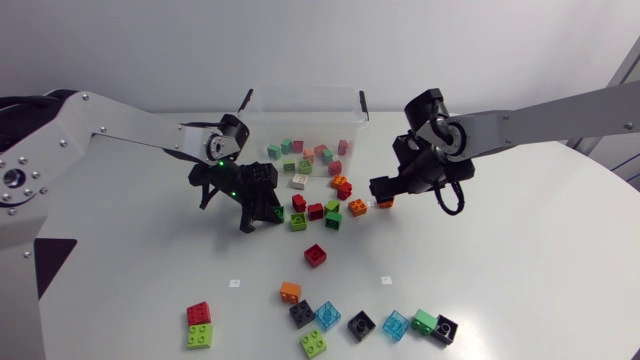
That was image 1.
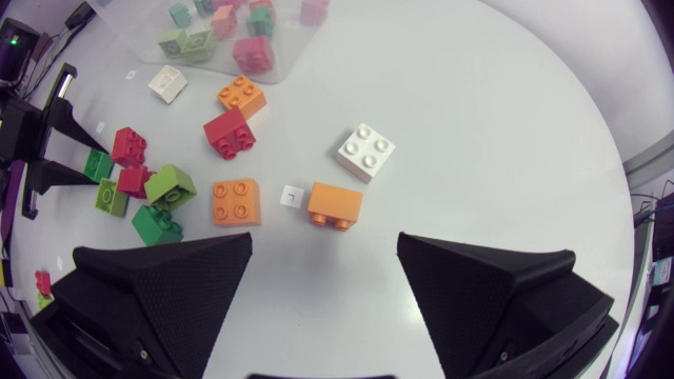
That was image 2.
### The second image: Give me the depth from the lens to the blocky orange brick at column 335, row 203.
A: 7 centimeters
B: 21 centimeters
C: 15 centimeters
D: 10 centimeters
C

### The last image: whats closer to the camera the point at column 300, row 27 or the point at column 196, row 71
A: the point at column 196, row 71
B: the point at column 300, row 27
B

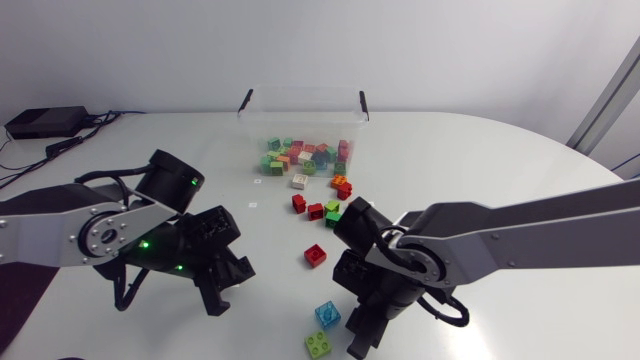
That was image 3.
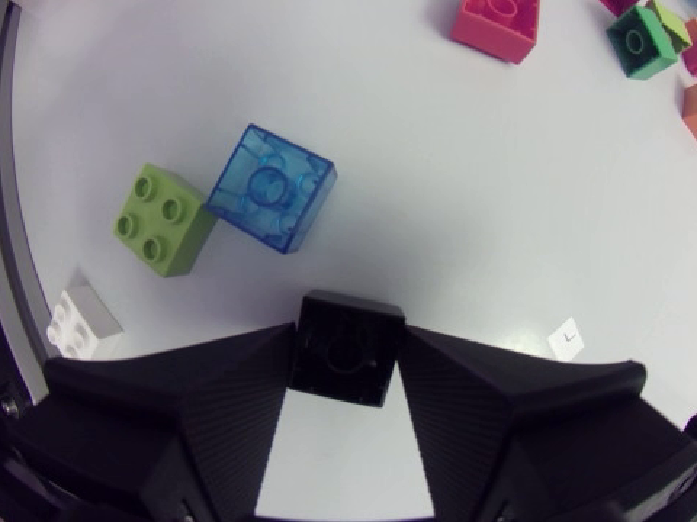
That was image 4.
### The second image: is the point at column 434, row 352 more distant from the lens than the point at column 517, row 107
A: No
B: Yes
A

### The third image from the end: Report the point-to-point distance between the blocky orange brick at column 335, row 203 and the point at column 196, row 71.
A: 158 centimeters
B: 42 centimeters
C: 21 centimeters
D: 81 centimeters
C

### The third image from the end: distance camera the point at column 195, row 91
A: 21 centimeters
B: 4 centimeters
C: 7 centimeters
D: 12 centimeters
A

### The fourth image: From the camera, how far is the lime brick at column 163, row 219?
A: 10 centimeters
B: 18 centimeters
A

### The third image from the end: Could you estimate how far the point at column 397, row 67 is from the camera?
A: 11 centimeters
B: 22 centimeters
B

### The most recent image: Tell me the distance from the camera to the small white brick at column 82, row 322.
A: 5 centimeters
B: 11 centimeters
B

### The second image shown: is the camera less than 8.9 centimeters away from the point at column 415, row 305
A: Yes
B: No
B

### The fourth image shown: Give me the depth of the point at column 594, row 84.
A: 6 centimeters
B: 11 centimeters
B

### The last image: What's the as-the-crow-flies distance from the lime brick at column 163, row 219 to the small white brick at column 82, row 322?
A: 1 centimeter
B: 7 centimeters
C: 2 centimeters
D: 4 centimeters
B

